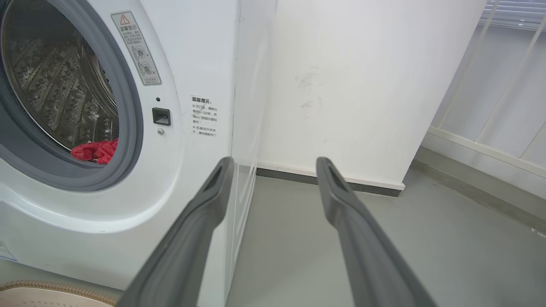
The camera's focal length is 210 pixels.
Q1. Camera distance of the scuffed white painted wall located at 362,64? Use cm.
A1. 76.1 cm.

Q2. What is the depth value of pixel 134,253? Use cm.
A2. 39.5 cm.

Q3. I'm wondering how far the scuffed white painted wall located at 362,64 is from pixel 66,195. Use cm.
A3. 89.9 cm.

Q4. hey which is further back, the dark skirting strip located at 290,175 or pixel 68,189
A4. The dark skirting strip located at 290,175.

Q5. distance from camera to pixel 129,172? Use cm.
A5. 33.1 cm.

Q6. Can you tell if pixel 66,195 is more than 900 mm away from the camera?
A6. No.

